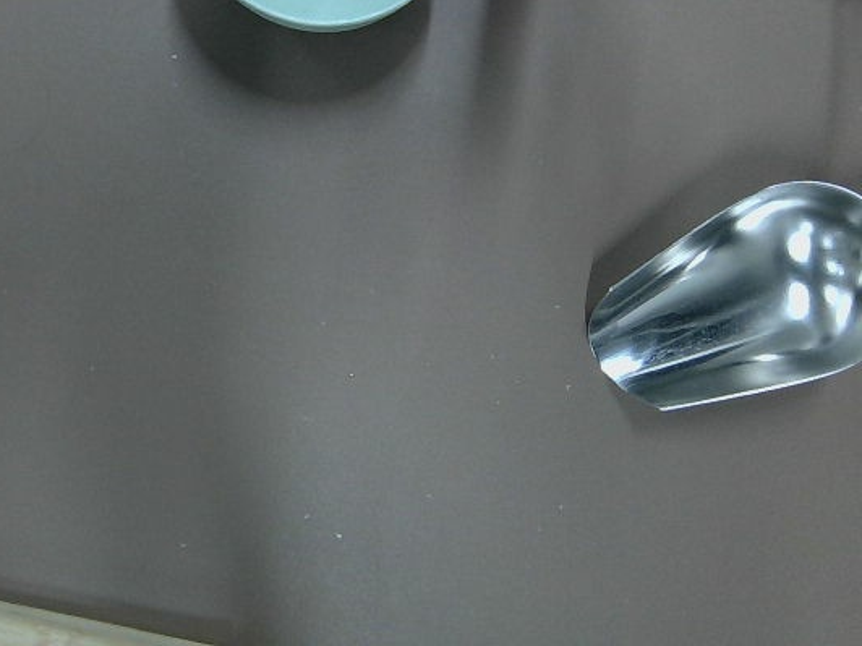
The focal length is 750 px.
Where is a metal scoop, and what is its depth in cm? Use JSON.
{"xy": [749, 306], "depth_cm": 38.5}
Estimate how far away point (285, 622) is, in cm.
38.5
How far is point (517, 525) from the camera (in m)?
0.394
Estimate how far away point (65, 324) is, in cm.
38.2
